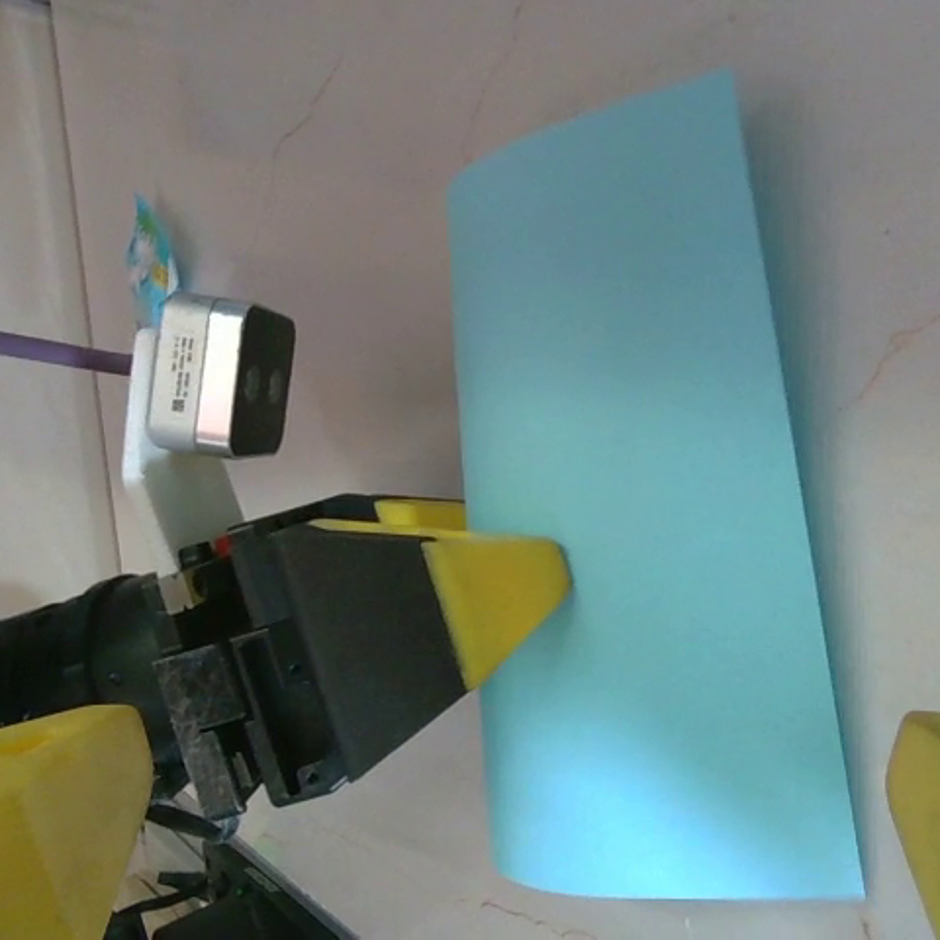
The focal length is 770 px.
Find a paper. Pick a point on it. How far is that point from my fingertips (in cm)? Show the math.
Where the fingertips would meet: pixel (520, 745), depth ~ 9.4 cm
Paper: pixel (662, 729), depth ~ 19.5 cm
Ahead = object depth - fingertip depth = 19.5 - 9.4 = 10.1 cm
Right of the fingertips ~ 3.8 cm
Down from the fingertips ~ 3.2 cm
Distance = sqrt(ahead**2 + right**2 + down**2) = sqrt(10.1**2 + 3.8**2 + 3.2**2) = 11.3 cm
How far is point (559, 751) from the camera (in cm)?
20.9
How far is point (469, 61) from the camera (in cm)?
26.3
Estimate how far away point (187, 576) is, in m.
0.187
